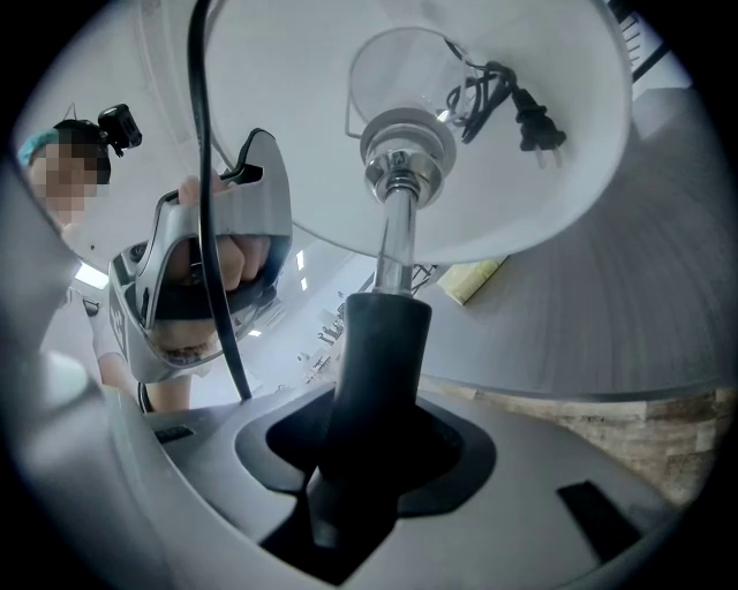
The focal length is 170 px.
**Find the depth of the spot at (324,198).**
0.143 m.

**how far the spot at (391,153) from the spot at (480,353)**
0.315 m.

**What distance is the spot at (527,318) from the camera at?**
0.222 m.

